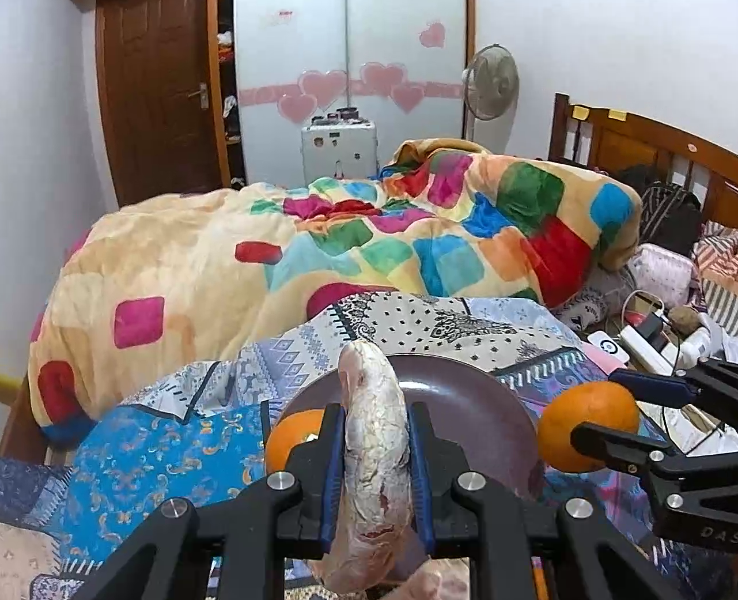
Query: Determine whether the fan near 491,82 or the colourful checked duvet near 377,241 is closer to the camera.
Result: Of the fan near 491,82 and the colourful checked duvet near 377,241, the camera is closer to the colourful checked duvet.
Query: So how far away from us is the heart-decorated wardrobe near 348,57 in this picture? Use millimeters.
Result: From where the picture was taken, the heart-decorated wardrobe near 348,57 is about 1646mm away.
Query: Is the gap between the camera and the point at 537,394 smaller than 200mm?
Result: no
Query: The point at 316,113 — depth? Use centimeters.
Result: Seen from the camera, the point at 316,113 lies at a depth of 177.3cm.
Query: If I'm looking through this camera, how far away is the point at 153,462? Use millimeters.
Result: From the lens, the point at 153,462 is about 229mm away.
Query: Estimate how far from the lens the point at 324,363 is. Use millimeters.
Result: Along the camera's viewing axis, the point at 324,363 is 403mm out.
